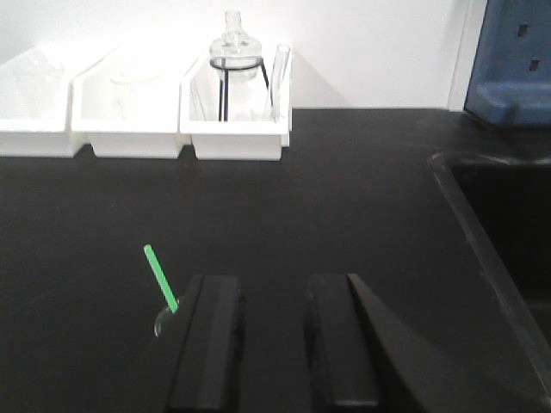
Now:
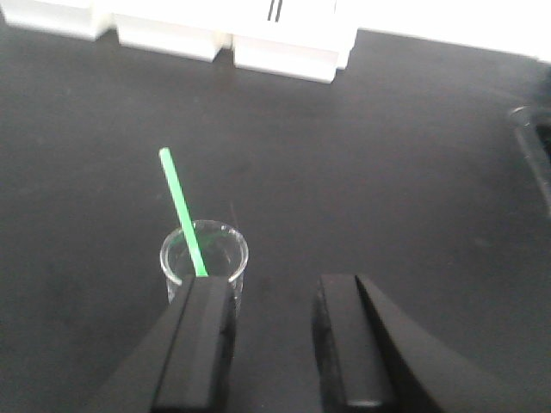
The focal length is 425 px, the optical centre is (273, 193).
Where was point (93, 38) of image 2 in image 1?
[71, 155]
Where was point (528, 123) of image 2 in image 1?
[444, 166]
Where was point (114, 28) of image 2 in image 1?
[89, 143]
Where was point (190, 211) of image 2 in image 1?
[174, 292]
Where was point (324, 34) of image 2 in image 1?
[265, 125]
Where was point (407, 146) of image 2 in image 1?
[348, 204]
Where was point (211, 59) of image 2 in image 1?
[176, 156]
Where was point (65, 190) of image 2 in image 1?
[67, 294]
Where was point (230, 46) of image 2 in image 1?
[191, 143]
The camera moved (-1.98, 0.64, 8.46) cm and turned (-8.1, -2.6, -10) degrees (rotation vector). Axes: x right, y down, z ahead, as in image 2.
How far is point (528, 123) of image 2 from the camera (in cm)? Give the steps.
Same point in image 1: (444, 166)
Lens distortion: small
Without the rotation = (444, 166) rotated by (8.1, 2.6, 10) degrees = (477, 137)
Shift in x = 477 - 528 = -51 px
Pixels from centre = 477 - 273 = 204 px
Depth = (focal length * move right - pixels from centre * move ahead) / shift = (425 * (-1.98) - 204 * 8.46) / (-51) = (-841.5 - 1725.84) / (-51) = -2567.34 / (-51) = 50.3 cm
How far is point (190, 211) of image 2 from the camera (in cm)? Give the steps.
Same point in image 1: (174, 292)
Lens distortion: small
Without the rotation = (174, 292) rotated by (8.1, 2.6, 10) degrees = (186, 214)
Shift in x = 186 - 190 = -4 px, too small to triangulate
Depth by eye ≈ 35.1 cm
